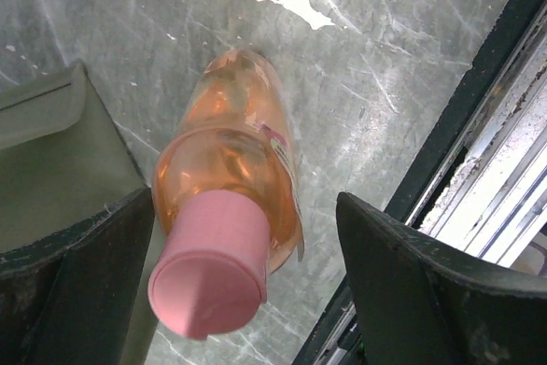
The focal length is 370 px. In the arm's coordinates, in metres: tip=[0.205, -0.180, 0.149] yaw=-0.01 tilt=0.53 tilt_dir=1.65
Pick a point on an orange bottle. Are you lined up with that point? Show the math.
Orange bottle: at (230, 175)
Spot straight below the gripper: (250, 196)
Error right in the image ≈ -0.004 m
Error up in the image ≈ 0.020 m
Image right, in the arm's axes = (cos(yaw), sin(yaw)) = (cos(-0.01), sin(-0.01)) = (1.000, -0.010)
Image up, in the arm's axes = (-sin(yaw), cos(yaw)) = (0.010, 1.000)
Move = error right × image right + error up × image up = -0.004 × (1.000, -0.010) + 0.020 × (0.010, 1.000) = (-0.004, 0.020) m
New position = tip + move = (0.205, -0.180) + (-0.004, 0.020) = (0.201, -0.160) m
Distance to move = √((-0.004)² + 0.020²) = 0.02040 m
Lined up (within 0.02 m)? 0.02040 ≥ 0.02, so no
